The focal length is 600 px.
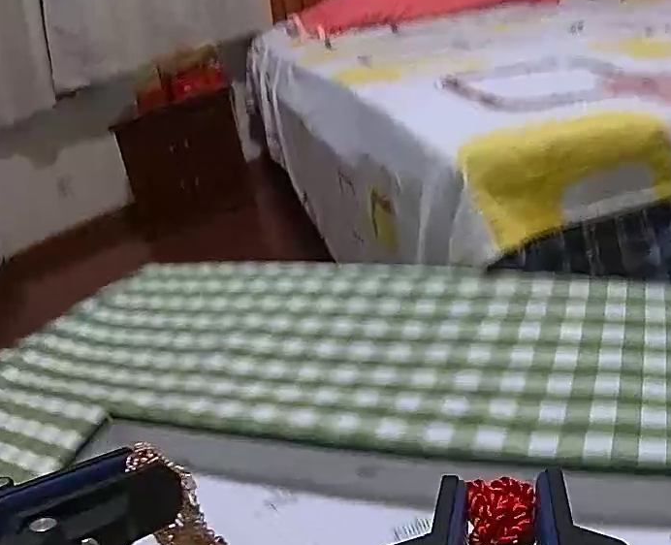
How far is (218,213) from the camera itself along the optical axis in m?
2.247

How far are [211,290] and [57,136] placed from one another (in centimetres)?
213.0

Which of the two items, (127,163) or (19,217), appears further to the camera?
(19,217)

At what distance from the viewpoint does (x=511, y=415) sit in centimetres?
31.5

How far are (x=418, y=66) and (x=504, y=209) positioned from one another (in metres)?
0.489

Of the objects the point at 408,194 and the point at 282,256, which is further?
the point at 282,256

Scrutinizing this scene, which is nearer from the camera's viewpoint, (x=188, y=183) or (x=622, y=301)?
(x=622, y=301)

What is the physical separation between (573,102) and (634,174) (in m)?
0.122

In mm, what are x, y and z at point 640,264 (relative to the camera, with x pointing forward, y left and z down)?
(519, -290, -13)

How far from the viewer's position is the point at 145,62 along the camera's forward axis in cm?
218.6

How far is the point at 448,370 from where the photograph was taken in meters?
0.370

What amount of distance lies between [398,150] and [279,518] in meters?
0.425

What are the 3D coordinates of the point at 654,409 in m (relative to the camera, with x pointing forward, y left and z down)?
(0.288, -0.174, 0.075)

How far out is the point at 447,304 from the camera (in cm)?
44.6

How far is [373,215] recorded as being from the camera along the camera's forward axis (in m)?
0.761

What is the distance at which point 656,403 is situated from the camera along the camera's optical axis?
291 mm

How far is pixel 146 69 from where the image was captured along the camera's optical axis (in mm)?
2173
